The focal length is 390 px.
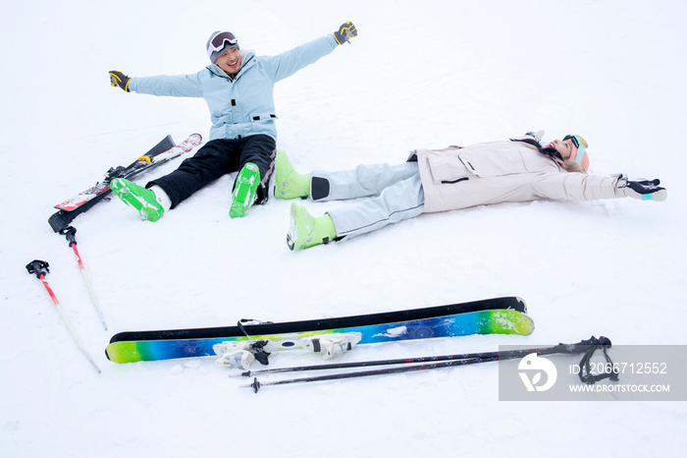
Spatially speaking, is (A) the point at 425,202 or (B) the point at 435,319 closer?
(B) the point at 435,319

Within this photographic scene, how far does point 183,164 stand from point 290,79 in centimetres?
309

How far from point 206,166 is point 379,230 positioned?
5.40ft

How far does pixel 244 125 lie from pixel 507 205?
2.39 m

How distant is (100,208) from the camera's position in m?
3.25

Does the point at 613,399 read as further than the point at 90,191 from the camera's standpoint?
No

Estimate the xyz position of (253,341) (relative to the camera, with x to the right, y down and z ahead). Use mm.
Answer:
(-447, 559, 1928)

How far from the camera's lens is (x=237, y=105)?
355 cm

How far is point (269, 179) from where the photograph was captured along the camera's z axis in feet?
11.0

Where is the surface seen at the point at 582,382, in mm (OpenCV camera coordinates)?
(1089, 700, 1765)

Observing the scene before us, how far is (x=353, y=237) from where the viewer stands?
9.05ft

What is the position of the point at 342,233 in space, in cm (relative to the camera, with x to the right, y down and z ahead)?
(-1, 3, 262)

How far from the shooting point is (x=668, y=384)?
1.77 meters

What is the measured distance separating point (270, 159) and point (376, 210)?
115 cm

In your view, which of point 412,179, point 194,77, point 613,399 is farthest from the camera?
point 194,77

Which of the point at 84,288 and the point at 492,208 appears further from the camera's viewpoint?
the point at 492,208

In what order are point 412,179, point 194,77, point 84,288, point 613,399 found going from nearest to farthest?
1. point 613,399
2. point 84,288
3. point 412,179
4. point 194,77

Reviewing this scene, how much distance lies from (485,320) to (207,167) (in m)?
2.56

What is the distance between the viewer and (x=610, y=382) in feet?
5.80

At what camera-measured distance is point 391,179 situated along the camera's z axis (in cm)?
318

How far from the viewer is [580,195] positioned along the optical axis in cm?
282

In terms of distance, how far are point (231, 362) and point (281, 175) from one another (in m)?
1.73

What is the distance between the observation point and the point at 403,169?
10.4ft
